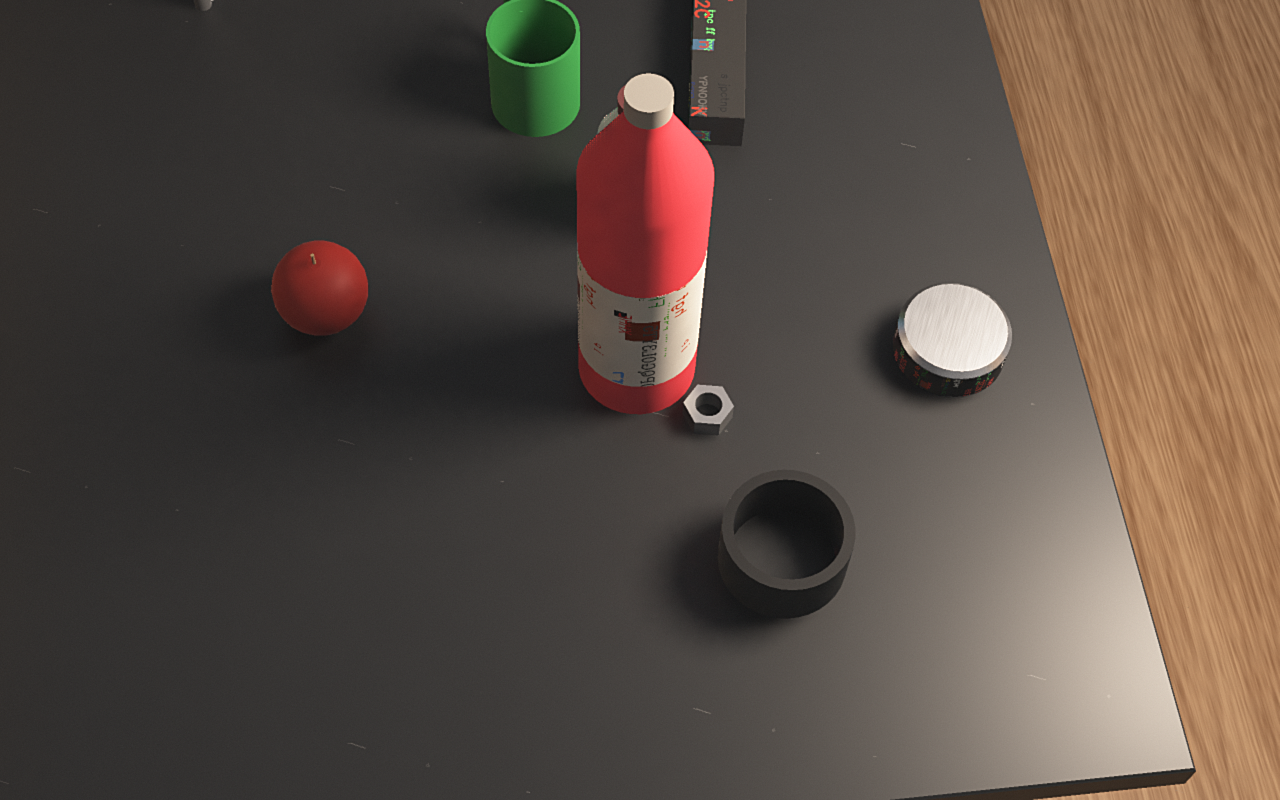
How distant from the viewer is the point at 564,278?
1.364 m

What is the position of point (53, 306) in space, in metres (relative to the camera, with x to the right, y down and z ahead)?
(-0.446, -0.071, 1.339)

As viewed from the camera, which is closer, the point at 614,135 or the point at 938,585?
the point at 614,135

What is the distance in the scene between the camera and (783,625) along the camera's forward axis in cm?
122.1

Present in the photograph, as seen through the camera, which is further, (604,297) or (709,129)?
(709,129)

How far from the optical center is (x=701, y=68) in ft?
4.679

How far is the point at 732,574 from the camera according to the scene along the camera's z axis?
120.9 centimetres

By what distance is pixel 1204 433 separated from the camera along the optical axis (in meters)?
2.209

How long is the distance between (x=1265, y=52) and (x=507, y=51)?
1504 millimetres

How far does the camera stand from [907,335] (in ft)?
4.276

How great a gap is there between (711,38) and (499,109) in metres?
0.184

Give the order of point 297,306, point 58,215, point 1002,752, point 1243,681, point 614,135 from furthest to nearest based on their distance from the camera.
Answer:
point 1243,681
point 58,215
point 297,306
point 1002,752
point 614,135

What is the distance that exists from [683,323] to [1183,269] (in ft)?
4.326

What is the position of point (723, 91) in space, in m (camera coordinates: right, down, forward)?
(0.067, -0.248, 1.415)

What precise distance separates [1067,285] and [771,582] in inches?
49.51

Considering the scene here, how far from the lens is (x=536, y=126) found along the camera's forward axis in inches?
55.97

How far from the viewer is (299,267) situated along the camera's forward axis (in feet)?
4.216
